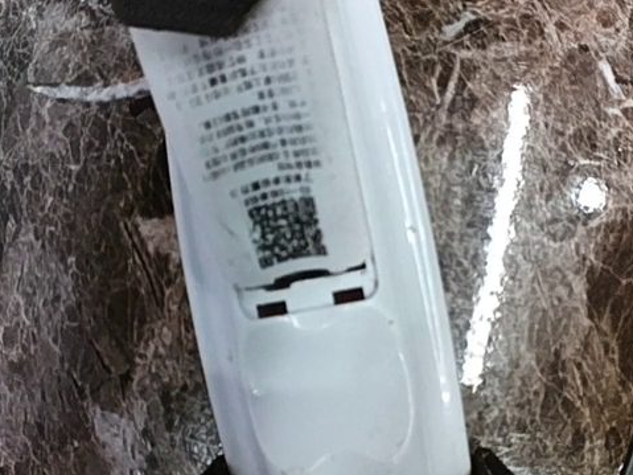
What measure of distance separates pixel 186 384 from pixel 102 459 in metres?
0.035

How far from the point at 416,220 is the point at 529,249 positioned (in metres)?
0.034

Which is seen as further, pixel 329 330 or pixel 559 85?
pixel 559 85

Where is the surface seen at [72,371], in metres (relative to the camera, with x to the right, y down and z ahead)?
(-0.063, 0.034, 0.102)

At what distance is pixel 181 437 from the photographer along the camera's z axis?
9.9cm

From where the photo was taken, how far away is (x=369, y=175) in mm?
79

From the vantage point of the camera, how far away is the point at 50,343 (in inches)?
4.03

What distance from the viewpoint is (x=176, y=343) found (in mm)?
100

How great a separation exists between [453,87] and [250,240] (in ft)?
0.196

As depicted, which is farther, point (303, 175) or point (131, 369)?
point (131, 369)

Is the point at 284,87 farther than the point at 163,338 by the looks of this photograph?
No

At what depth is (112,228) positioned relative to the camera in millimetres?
103

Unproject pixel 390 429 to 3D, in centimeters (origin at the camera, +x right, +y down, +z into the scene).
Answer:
(1.3, 3.4, 7.6)

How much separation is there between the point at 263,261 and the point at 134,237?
4.3cm

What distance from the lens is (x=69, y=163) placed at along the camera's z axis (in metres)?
0.105

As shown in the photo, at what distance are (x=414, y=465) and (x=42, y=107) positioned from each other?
0.126 metres

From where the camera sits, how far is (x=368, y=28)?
3.30 inches

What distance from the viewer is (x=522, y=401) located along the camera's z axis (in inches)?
3.67

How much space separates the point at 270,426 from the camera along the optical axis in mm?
78

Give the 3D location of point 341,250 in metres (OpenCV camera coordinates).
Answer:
(0.004, 0.002, 0.076)
